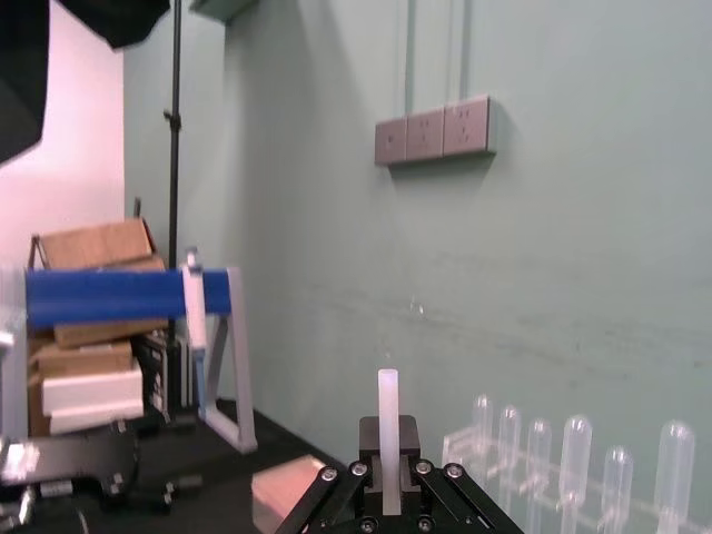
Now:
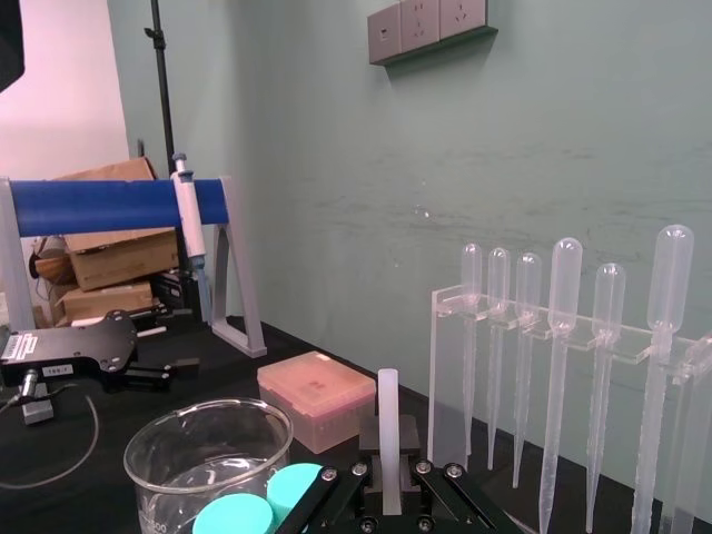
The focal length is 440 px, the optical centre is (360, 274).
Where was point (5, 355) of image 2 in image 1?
[5, 472]
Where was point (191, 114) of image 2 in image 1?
[194, 182]
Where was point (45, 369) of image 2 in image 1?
[43, 487]
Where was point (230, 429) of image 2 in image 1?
out of view
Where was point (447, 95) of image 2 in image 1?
[447, 202]
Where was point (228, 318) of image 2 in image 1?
[218, 402]
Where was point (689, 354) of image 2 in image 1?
out of view
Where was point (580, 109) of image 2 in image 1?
[570, 233]
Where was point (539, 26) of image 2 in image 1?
[533, 155]
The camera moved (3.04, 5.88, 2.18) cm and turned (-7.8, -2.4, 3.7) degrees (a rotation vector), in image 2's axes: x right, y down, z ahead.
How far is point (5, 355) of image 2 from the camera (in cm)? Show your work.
Match in image 1: (5, 472)
Lens distortion: small
Corrected for the turn = (5, 472) rotated by (7.8, 2.4, -3.7) degrees = (62, 419)
Parallax in y = 419 - 355 = 64 px
Pixels from centre = 419 - 274 = 145 px
Depth = (focal length · move down - pixels from centre · move ahead) / parallax = (440 · 5.88 - 145 · 2.18) / 64 = (2587.2 - 316.1) / 64 = 2271.1 / 64 = 35.5 cm
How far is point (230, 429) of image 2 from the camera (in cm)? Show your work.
Match in image 1: out of view, so can't triangulate
Estimated depth ≈ 30.2 cm
